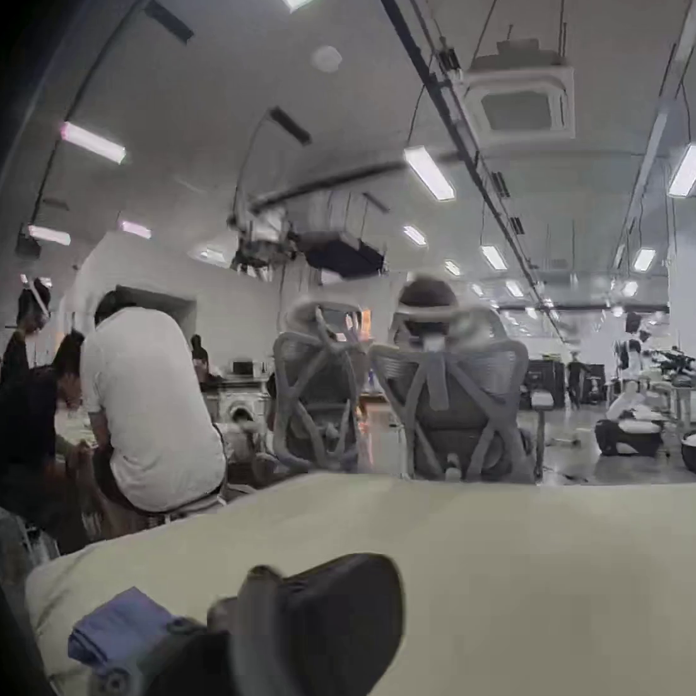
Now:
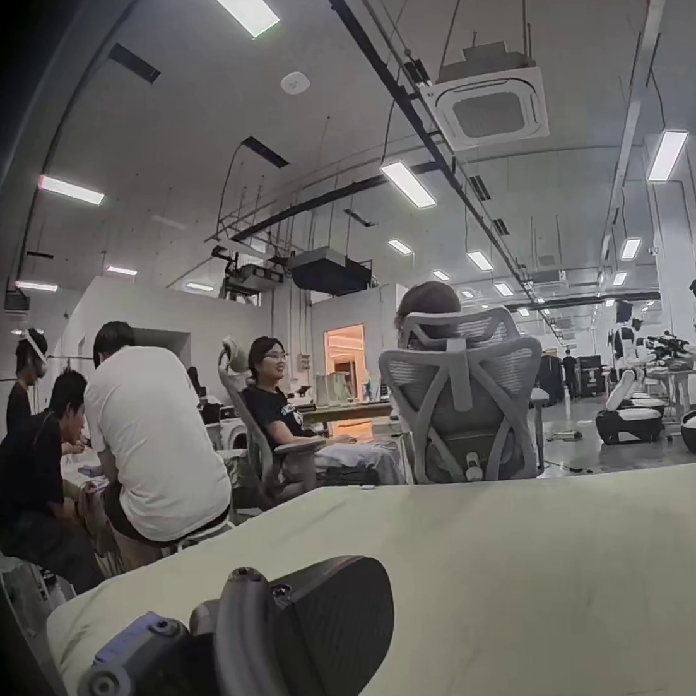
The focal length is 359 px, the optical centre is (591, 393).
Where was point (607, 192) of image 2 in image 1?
[627, 200]
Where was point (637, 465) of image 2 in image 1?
[634, 478]
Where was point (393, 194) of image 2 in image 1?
[412, 181]
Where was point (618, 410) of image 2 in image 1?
[618, 421]
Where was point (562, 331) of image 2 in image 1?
[569, 336]
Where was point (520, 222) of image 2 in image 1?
[537, 223]
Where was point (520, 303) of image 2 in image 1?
[529, 304]
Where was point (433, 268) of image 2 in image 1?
[446, 260]
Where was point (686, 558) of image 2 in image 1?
[685, 578]
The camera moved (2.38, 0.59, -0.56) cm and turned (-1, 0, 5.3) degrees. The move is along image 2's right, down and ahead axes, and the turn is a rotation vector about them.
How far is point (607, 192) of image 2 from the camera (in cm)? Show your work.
Match in image 1: (627, 200)
Lens distortion: too large to triangulate
Estimated depth ≈ 649.0 cm
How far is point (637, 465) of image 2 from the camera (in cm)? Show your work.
Match in image 1: (634, 478)
Lens distortion: small
Corrected for the turn = (634, 478) rotated by (1, 0, -5.3) degrees = (641, 467)
Parallax in x = 641 - 637 = 4 px, too small to triangulate
Estimated depth ≈ 290.9 cm
